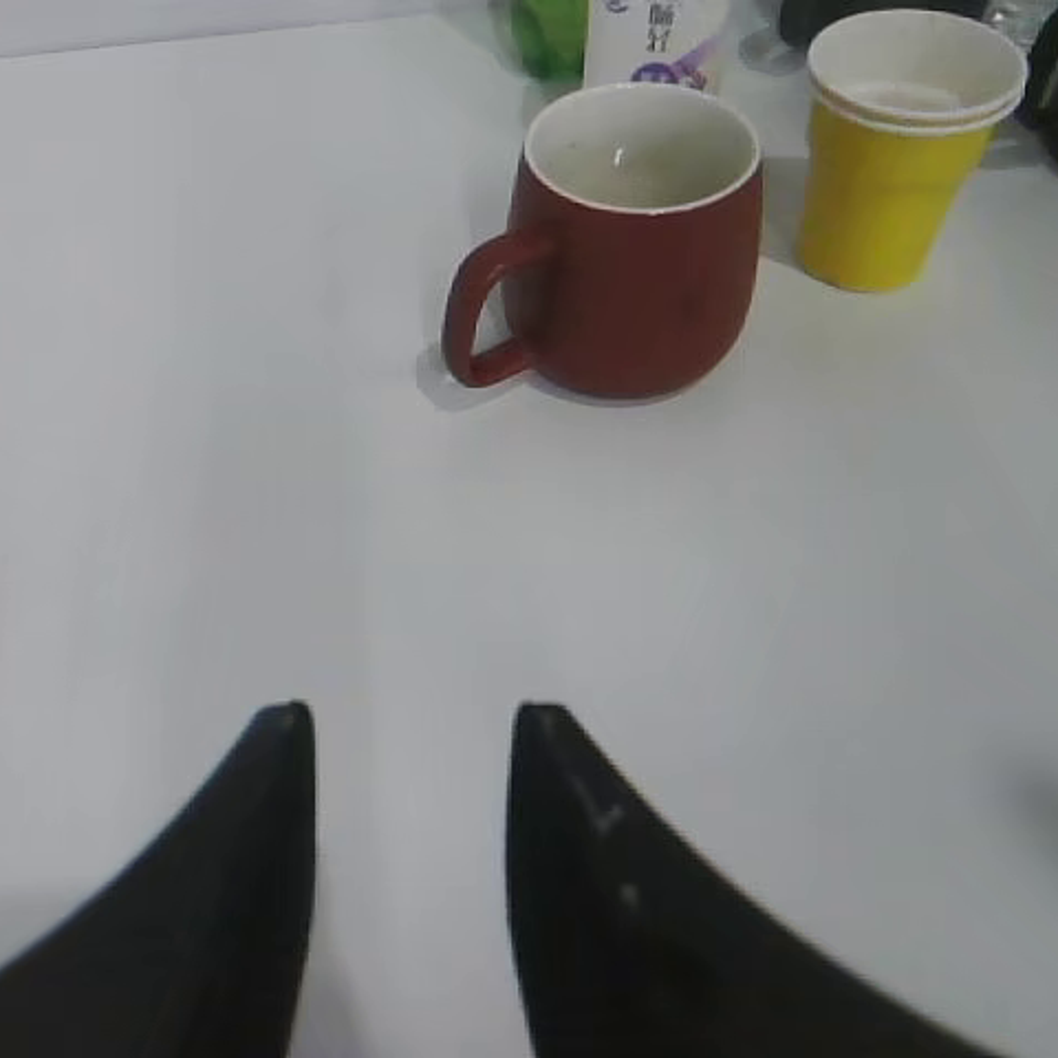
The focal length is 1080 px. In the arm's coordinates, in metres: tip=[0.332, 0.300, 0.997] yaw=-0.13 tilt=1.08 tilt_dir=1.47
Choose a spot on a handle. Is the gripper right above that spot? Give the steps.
Handle: at (525, 247)
Spot straight below the gripper: below the picture
Offset right in the picture ~ 0.036 m
Offset up in the picture ~ 0.240 m
Picture right, in the arm's axes = (cos(yaw), sin(yaw)) = (cos(-0.13), sin(-0.13)) = (0.992, -0.130)
Picture up, in the arm's axes = (-sin(yaw), cos(yaw)) = (0.130, 0.992)
Move = offset right * picture right + offset up * picture up = 0.036 * (0.992, -0.130) + 0.240 * (0.130, 0.992) = (0.067, 0.233) m
New position = tip + move = (0.332, 0.300) + (0.067, 0.233) = (0.399, 0.533) m
Distance to move = sqrt(0.067**2 + 0.233**2) = 0.242 m
Lined up (within 0.02 m)? 0.242 >= 0.02, so no
